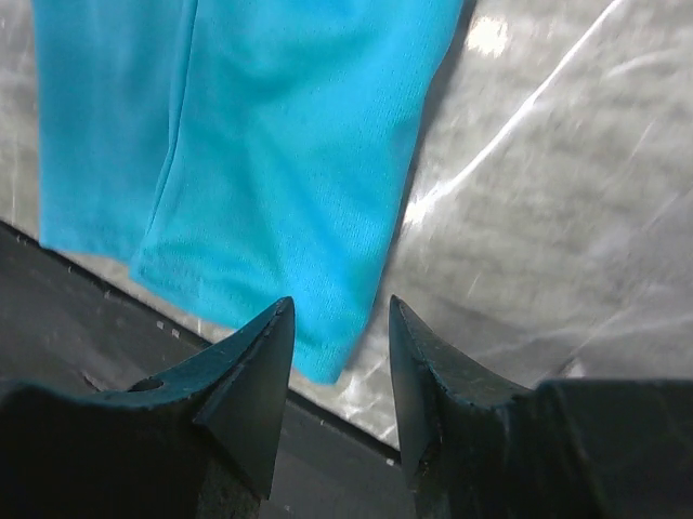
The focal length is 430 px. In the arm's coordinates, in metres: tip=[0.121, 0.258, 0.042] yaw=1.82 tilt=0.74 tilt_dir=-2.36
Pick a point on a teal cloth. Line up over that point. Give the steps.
Teal cloth: pixel (295, 97)
Spot straight below the gripper: (367, 289)
Offset right in the image ≈ -0.031 m
Offset up in the image ≈ 0.073 m
Image right, in the arm's axes = (cos(yaw), sin(yaw)) = (cos(1.82), sin(1.82)) = (-0.247, 0.969)
Image up, in the arm's axes = (-sin(yaw), cos(yaw)) = (-0.969, -0.247)
Move = offset right × image right + offset up × image up = -0.031 × (-0.247, 0.969) + 0.073 × (-0.969, -0.247) = (-0.063, -0.048) m
Target = tip + move = (0.121, 0.258) + (-0.063, -0.048) = (0.058, 0.210) m
Length of the move = √((-0.063)² + (-0.048)²) = 0.079 m
Lined up to begin with (within 0.02 m)? 0.079 ≥ 0.02, so no
